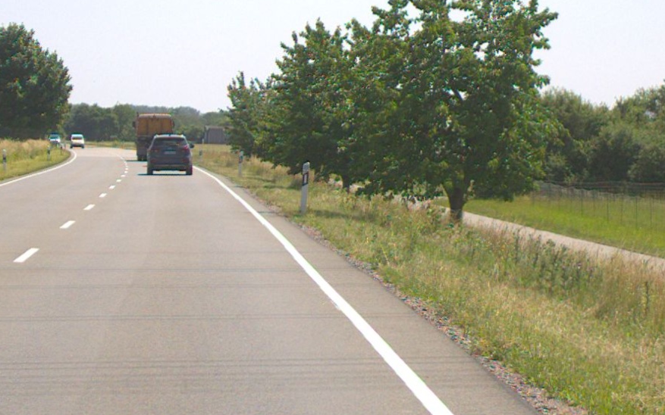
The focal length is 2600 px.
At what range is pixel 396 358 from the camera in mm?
18002

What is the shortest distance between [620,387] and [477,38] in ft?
118

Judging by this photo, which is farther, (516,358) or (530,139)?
(530,139)

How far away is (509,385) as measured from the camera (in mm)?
16111

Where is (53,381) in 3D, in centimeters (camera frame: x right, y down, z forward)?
(-175, 108, 1622)

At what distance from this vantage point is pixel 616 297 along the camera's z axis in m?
25.1

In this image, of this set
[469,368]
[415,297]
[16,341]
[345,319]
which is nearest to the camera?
[469,368]

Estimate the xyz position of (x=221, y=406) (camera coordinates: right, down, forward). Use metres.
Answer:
(-0.63, 1.12, 14.75)

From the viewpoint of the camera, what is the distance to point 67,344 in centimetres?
1907

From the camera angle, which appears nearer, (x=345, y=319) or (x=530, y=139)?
(x=345, y=319)

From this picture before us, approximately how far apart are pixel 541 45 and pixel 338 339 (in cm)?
3203

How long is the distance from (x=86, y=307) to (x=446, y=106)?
2966 centimetres

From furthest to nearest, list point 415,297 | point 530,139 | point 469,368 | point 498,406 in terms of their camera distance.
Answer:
point 530,139 → point 415,297 → point 469,368 → point 498,406

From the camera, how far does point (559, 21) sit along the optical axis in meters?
52.3

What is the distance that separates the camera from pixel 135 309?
22.8m

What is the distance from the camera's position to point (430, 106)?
51772 millimetres

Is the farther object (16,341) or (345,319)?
(345,319)

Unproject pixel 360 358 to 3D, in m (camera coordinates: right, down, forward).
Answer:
(0.19, 1.03, 17.89)

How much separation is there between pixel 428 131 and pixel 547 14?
382cm

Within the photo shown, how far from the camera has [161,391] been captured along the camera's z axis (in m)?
15.7

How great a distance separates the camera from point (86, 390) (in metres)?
15.6

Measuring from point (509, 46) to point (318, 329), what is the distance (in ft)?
117

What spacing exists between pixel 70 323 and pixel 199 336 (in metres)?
1.57
